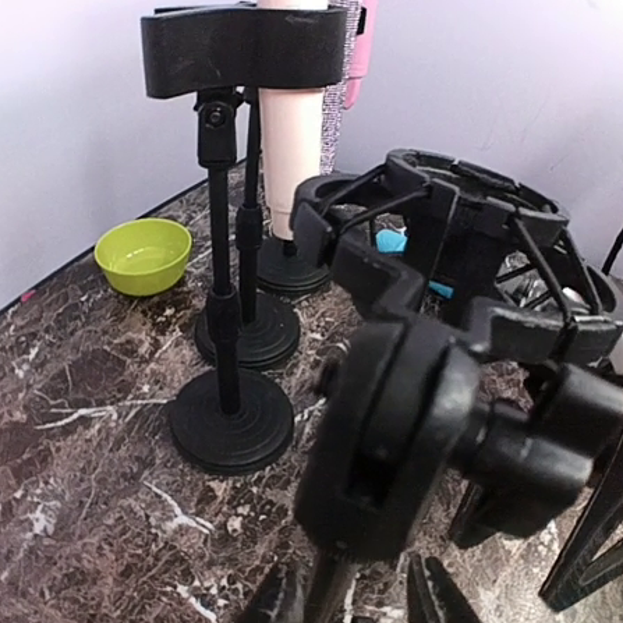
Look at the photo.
what's the side-to-side gap from the fingers to the cream microphone at (x=290, y=113)
Options: right: 3.1 cm | left: 3.1 cm
Answer:
left: 3.1 cm
Distance, please: fingertips to the stand at (x=271, y=326).
Options: 24.1 cm | 39.7 cm
Answer:
39.7 cm
Project the fingertip-to-cream microphone at (x=290, y=113) vector onto the approach axis: how long is it?
Options: 12.8 cm | 37.5 cm | 26.2 cm | 18.3 cm
Answer:
18.3 cm
Which way, up or down in the wrist camera picture, should the jaws move so they point straight at the cream microphone at (x=290, y=113)?
Options: up | down
Answer:
up
